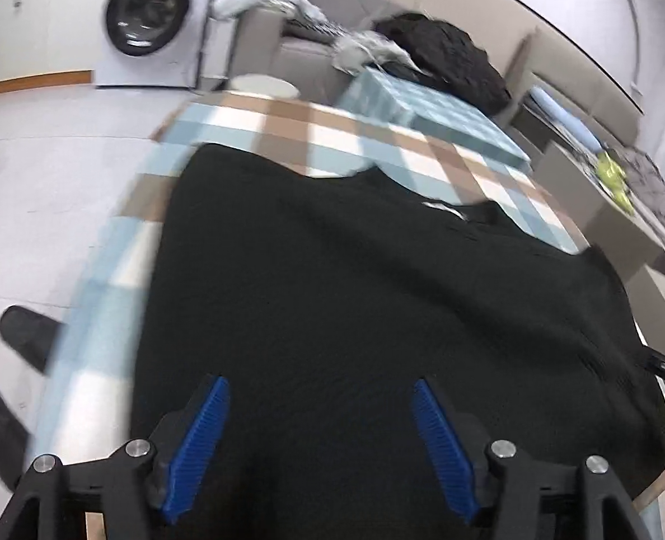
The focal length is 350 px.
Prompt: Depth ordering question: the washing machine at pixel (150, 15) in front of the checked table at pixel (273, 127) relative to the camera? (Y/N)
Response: N

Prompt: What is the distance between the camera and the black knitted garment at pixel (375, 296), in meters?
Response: around 0.253 m

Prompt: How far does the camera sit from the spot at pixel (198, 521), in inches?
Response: around 4.4 in

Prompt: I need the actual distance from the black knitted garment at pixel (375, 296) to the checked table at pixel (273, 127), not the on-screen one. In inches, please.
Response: around 11.4 in

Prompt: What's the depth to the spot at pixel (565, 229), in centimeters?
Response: around 57.8 cm

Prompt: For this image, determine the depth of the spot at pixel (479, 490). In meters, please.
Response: around 0.060 m

